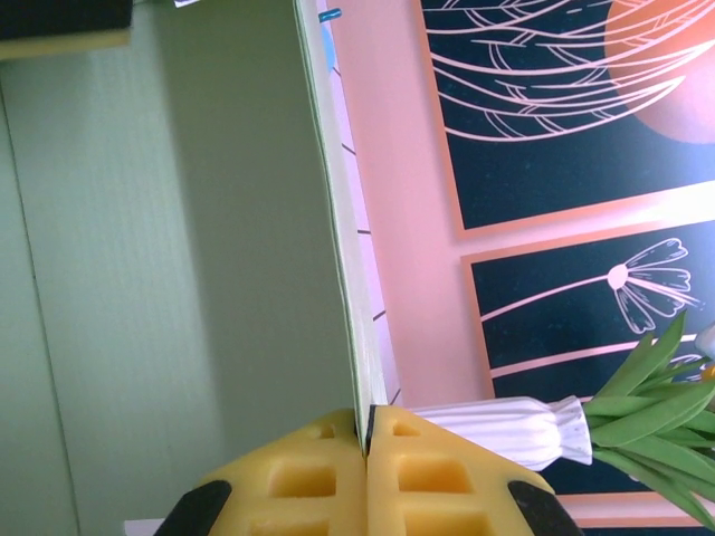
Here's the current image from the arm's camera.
> Which one is closer to the lens, the spot at <608, 76> or the green panel at <167, 223>, in this image?
the green panel at <167, 223>
> Work out how far the spot at <574, 415> is from the camera's viewpoint.
approx. 34.7 cm
> what's the real distance the green panel at <167, 223> to the spot at <380, 486>
approx. 12.9 cm
> Check if the spot at <372, 284> is closer to camera than the spot at <183, 390>. (Y/N)
N
> Need depth of the spot at <455, 39> from the camera.
approx. 55.2 cm
> which of the spot at <66, 155> and the spot at <380, 486> does the camera see from farther away
the spot at <66, 155>
> Q: distance between the spot at <66, 155> and the spot at <372, 284>?
approx. 39.3 cm
> How far would I have to move to get from the spot at <455, 39> to the spot at <183, 390> in a straight line?
approx. 54.9 cm
